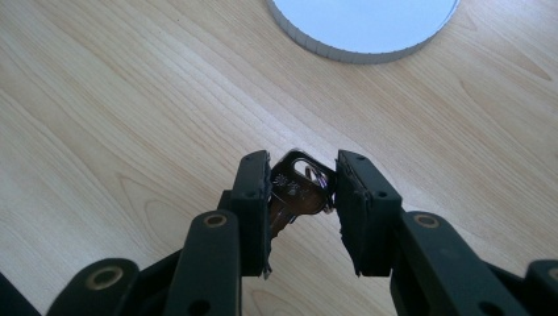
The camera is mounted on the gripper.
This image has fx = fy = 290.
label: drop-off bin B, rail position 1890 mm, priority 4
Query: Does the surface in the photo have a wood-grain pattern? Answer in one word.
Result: Yes
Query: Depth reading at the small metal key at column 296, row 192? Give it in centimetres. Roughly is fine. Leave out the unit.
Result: 10
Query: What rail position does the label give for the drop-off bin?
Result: 1890 mm
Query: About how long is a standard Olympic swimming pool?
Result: A standard Olympic swimming pool is 50 metres long.
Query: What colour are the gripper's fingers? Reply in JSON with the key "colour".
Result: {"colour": "black"}
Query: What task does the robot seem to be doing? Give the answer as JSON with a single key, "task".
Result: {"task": "picking up or holding an object between the gripper's jaws above a table"}
